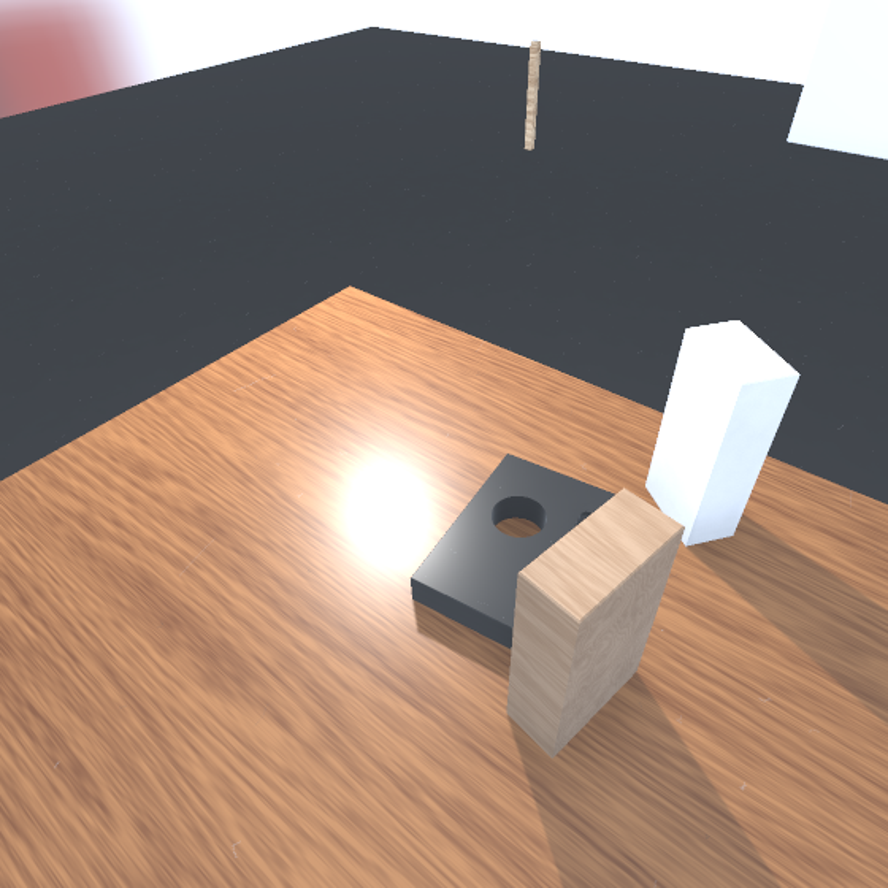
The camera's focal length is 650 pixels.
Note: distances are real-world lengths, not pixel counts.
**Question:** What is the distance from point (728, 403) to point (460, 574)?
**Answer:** 18 cm

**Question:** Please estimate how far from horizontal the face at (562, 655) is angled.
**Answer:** 90 deg

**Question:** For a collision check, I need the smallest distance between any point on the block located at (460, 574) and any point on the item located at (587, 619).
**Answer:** 1 cm

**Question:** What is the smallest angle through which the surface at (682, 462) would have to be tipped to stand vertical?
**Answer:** 0 deg

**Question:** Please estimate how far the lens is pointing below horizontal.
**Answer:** 42 deg

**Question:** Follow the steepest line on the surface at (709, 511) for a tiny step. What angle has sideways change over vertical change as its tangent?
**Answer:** 0 deg

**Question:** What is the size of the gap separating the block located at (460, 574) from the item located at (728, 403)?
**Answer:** 3 cm

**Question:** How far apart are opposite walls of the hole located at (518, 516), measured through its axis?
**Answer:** 4 cm

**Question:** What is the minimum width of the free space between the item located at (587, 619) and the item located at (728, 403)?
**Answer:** 10 cm

